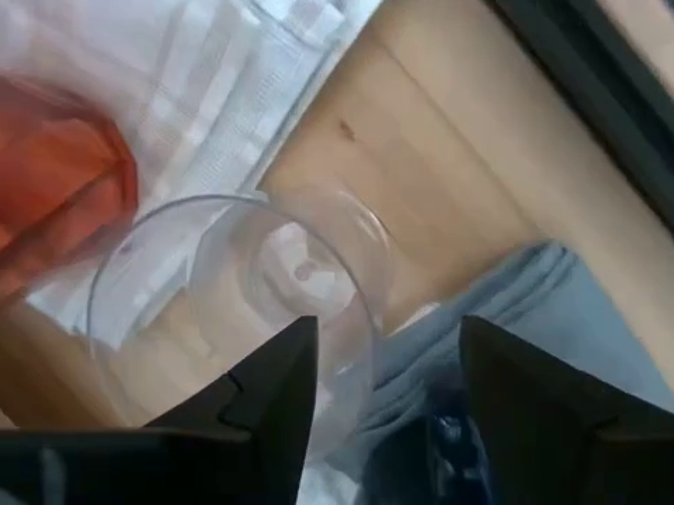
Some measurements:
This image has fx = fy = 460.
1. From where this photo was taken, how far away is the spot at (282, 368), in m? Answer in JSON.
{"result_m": 0.076}
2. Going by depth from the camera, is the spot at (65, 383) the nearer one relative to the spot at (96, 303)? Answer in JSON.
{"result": false}
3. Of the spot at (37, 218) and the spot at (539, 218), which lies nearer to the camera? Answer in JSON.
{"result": "spot at (37, 218)"}
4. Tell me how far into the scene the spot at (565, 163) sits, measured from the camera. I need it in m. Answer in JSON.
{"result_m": 0.161}
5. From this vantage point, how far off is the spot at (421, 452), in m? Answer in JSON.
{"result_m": 0.166}
